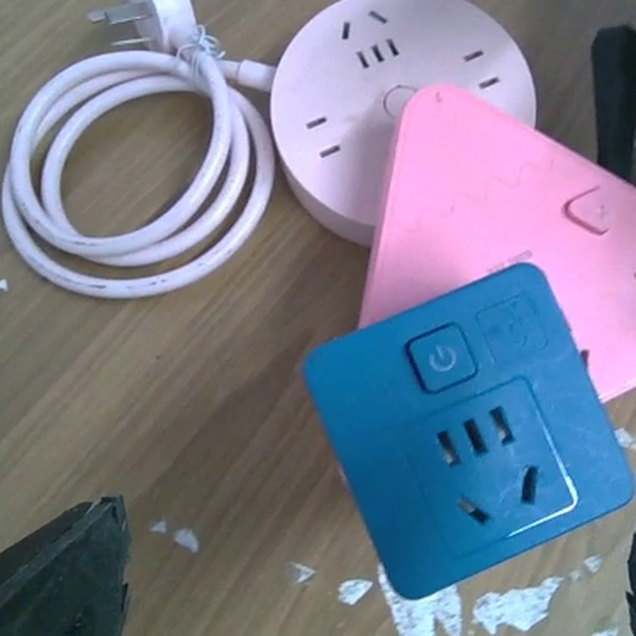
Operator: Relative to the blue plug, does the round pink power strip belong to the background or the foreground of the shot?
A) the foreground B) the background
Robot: B
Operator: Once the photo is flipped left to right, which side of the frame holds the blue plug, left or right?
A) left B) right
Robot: A
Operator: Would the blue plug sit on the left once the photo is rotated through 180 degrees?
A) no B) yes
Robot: B
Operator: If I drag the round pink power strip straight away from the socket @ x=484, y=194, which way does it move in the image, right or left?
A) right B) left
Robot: B
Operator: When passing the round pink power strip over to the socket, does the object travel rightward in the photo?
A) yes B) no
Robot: A
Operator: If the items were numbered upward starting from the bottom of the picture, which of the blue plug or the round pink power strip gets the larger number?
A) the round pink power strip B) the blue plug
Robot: A
